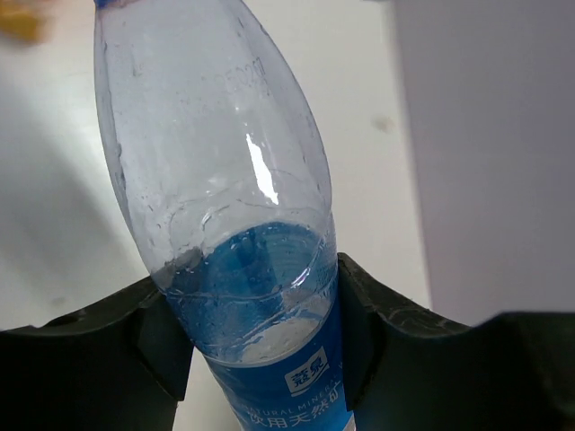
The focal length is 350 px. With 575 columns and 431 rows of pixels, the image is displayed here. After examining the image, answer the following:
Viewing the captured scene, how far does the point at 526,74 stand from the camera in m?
0.391

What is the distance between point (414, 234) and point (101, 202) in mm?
495

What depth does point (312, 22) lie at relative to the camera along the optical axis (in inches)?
15.44

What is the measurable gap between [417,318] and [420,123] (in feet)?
1.632

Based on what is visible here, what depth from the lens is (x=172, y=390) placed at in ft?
0.342

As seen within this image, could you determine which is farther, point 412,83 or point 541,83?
point 412,83

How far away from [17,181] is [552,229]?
57.9 cm

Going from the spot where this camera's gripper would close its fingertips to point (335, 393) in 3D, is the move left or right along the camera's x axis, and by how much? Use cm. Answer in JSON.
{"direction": "right", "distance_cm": 2.4}

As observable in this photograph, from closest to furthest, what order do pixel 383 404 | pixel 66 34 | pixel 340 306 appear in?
1. pixel 383 404
2. pixel 340 306
3. pixel 66 34

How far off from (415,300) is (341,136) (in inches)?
14.36

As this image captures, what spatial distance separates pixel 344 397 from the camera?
0.406ft

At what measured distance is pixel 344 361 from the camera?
119mm

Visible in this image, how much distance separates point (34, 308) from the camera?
27.2cm

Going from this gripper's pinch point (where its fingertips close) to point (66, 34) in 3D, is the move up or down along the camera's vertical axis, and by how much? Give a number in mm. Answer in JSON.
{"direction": "up", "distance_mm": 151}

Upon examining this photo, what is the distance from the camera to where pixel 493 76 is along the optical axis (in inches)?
16.36

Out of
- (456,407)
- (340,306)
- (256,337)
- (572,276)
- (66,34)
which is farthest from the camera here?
(572,276)

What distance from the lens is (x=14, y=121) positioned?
0.245 m

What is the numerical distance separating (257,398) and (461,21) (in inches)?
18.61

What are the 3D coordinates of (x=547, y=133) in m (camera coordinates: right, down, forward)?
(0.309, -0.099, 0.404)

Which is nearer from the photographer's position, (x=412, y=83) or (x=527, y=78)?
(x=527, y=78)

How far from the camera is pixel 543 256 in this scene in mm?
477

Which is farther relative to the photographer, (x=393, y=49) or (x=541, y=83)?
(x=393, y=49)

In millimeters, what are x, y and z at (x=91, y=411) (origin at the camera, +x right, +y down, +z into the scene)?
(-36, 36, 66)

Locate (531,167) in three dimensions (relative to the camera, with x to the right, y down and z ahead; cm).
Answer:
(31.2, -6.4, 43.4)

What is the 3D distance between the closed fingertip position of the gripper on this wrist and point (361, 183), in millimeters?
371

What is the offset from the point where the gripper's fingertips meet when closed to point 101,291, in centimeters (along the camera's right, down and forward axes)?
(-14.9, 4.6, 15.1)

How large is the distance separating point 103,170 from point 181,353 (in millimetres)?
222
